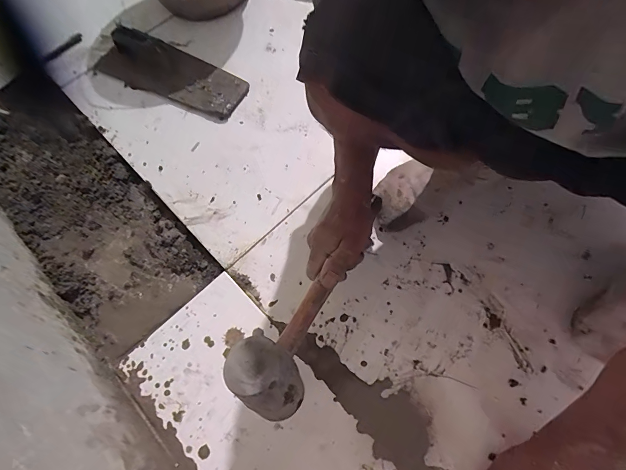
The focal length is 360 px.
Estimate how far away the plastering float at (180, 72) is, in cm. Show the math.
Edges: (110, 34), (244, 98)
Actual size: about 26.1 cm
Size in the image = sqrt((244 - 110)^2 + (98 - 34)^2) = 148 px
Distance from the camera = focal length * actual size / size in the image = 360 * 26.1 / 148 = 63.5 cm
